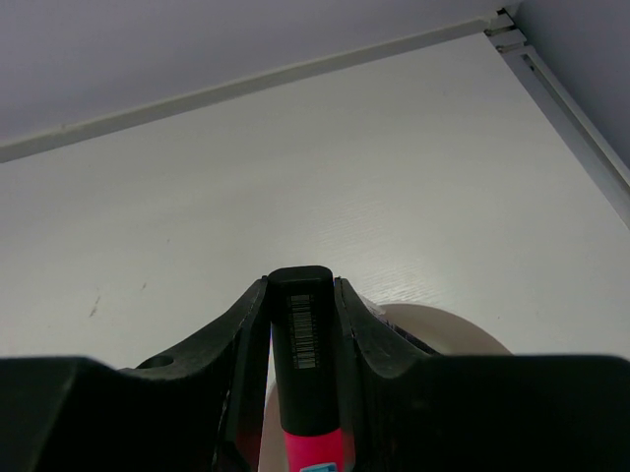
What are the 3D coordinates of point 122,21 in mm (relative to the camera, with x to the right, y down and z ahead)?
(-180, -202, 357)

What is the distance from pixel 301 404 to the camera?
0.131m

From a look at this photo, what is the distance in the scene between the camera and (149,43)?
383 mm

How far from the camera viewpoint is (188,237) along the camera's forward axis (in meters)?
0.347

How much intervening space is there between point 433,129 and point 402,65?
9.3 centimetres

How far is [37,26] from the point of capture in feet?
1.116

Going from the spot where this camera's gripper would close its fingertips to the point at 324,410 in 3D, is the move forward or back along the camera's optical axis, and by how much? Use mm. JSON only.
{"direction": "back", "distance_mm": 18}

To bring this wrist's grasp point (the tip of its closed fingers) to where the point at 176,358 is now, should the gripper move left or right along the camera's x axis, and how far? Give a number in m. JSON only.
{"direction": "left", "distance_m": 0.022}

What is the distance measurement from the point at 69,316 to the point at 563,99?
0.522 m

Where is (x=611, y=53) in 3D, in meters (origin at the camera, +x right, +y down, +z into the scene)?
(0.283, -0.178, 0.369)

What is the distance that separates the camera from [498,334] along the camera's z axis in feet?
0.968

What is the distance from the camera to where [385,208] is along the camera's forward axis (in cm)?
34.7

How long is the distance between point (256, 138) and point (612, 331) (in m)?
0.347

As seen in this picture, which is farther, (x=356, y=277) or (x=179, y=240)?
(x=179, y=240)

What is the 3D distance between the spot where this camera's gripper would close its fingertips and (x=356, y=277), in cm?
17.7

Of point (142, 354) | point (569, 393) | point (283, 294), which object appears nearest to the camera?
point (569, 393)

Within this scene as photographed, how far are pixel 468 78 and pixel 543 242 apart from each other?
0.195m

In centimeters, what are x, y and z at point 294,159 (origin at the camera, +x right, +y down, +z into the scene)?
(-2.1, -7.6, 37.7)

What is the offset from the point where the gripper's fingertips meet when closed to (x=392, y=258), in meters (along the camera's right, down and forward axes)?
(0.068, -0.003, 0.178)

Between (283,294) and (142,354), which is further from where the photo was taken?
(142,354)

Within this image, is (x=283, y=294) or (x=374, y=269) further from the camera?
(x=374, y=269)

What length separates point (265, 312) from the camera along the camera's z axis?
0.116 m

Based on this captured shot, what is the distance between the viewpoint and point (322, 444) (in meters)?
0.132

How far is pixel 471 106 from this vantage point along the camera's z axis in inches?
15.42

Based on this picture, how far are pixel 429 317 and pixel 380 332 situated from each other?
0.132 metres

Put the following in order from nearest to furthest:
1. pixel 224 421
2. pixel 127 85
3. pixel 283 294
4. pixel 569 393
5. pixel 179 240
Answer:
pixel 569 393 < pixel 224 421 < pixel 283 294 < pixel 179 240 < pixel 127 85

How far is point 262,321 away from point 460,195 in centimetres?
28.5
